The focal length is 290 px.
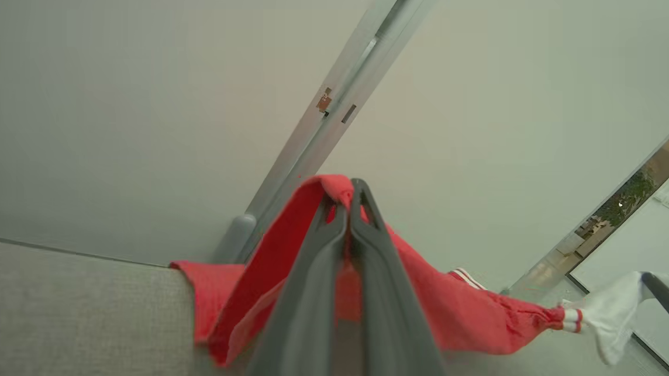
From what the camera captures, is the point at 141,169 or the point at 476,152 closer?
the point at 141,169

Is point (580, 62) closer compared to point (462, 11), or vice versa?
point (462, 11)

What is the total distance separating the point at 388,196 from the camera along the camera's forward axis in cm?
57.5

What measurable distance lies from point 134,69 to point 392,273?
408 mm

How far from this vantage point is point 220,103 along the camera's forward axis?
0.39m

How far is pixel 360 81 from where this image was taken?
16.95 inches

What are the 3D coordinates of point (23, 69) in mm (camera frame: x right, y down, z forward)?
(-356, -135, 303)

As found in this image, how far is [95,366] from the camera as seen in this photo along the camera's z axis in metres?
0.14

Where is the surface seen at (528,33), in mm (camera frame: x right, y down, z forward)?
(335, -267, 466)

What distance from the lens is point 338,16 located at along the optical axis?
0.37 metres

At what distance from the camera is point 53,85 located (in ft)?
1.05

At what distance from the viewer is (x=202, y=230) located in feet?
1.62

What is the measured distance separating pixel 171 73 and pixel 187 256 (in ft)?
1.04

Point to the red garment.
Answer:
(461, 317)

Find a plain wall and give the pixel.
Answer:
(110, 88)

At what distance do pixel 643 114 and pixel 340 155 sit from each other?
825 mm

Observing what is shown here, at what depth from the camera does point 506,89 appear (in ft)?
1.70

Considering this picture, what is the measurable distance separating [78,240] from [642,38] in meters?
1.13

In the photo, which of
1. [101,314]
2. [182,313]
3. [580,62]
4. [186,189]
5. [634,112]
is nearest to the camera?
[101,314]
